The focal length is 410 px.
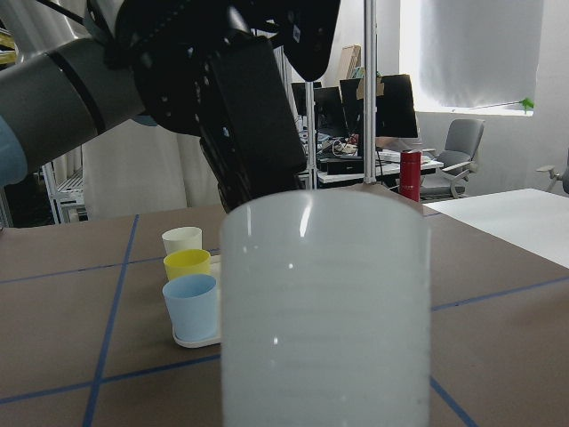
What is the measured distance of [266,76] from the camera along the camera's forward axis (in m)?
0.21

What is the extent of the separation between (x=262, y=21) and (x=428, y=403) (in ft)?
0.84

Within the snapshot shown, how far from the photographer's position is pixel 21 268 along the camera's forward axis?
3.004ft

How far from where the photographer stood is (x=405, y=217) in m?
0.14

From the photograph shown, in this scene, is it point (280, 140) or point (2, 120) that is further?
point (2, 120)

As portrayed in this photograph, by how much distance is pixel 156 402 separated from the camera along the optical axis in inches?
19.30

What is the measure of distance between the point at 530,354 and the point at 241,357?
1.747 feet

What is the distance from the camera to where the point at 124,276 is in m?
0.84

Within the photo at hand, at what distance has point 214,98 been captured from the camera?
213 millimetres

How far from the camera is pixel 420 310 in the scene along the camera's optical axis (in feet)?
0.45

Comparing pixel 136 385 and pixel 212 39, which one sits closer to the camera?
pixel 212 39

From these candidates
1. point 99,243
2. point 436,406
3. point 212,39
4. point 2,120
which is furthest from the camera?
point 99,243

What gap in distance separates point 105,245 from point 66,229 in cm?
24.4

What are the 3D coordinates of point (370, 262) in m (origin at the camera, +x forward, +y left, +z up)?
(0.125, -0.026, -0.015)

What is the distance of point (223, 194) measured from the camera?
0.27m

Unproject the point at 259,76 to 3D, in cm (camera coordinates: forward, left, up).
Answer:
(20.7, 1.3, 6.8)

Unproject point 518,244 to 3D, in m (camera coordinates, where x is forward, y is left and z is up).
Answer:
(1.111, -0.631, -0.087)

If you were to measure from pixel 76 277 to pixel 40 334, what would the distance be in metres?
0.22

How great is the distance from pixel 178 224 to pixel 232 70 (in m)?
0.99

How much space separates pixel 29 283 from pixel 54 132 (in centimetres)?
67.2

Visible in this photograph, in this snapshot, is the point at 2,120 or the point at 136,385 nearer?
the point at 2,120

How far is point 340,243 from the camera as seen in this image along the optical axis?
12.3 cm

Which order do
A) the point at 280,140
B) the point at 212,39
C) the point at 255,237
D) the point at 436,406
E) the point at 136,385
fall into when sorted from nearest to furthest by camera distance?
the point at 255,237
the point at 280,140
the point at 212,39
the point at 436,406
the point at 136,385
